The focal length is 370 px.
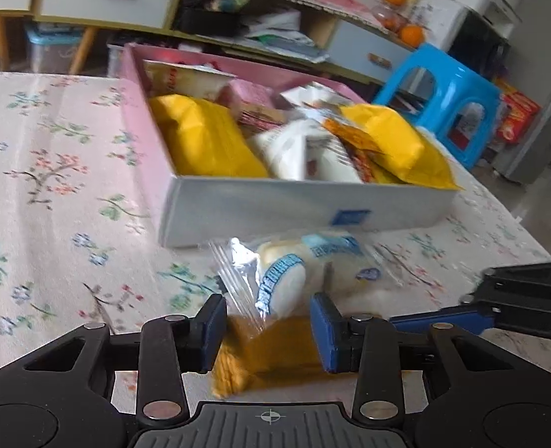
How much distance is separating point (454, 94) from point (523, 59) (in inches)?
45.96

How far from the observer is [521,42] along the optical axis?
5.229 ft

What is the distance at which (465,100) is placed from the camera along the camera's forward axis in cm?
102.5

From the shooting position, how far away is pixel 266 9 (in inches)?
41.88

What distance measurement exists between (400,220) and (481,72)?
1.63m

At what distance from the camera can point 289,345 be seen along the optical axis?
0.466 ft

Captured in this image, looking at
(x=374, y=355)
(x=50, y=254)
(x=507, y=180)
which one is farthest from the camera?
(x=507, y=180)

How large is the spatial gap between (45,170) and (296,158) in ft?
0.52

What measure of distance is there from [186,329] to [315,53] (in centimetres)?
120.2

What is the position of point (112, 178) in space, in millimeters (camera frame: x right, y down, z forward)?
(-103, -29, 218)

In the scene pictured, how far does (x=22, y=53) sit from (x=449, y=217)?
1.17 m

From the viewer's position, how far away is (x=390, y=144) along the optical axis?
0.29 meters

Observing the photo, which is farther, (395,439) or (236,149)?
(236,149)

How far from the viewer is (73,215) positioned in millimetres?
184

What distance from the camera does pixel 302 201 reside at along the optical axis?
209 millimetres

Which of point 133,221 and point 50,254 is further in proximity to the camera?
point 133,221

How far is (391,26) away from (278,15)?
56.0cm

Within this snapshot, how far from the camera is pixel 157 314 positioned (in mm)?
163

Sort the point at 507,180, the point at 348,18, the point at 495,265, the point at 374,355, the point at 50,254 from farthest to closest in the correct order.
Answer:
the point at 507,180, the point at 348,18, the point at 495,265, the point at 50,254, the point at 374,355

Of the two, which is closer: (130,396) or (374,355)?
(374,355)

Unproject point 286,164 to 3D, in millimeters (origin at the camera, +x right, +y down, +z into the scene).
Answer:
(7, -38, 232)

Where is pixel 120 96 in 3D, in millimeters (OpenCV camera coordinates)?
(-138, -113, 296)

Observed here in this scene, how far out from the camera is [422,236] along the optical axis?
306mm
